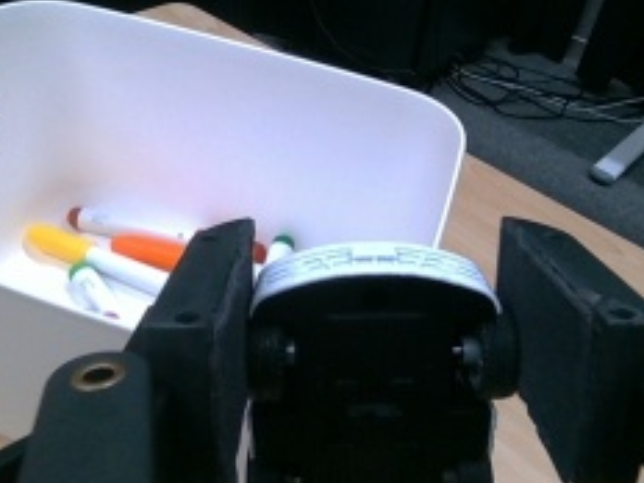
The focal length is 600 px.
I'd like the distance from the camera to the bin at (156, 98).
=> 35.3cm
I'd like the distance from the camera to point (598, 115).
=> 195.6cm
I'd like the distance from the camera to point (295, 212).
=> 37.3cm
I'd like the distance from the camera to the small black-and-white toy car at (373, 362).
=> 9.3cm
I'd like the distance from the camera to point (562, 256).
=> 8.7cm
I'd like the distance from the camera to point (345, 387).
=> 9.4cm
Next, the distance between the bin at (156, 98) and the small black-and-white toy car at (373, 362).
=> 29.8cm
